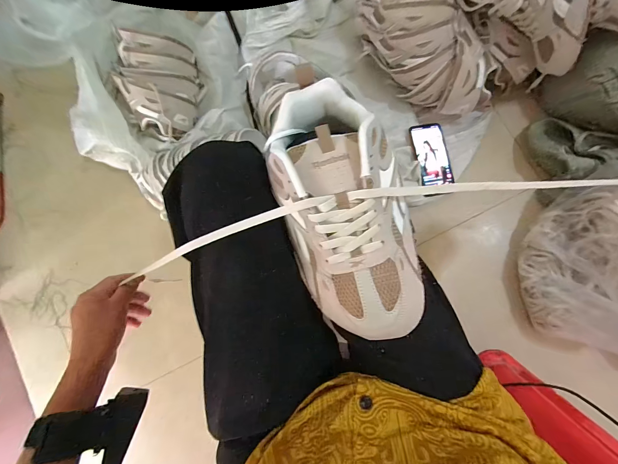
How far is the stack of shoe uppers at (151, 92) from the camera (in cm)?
63.1
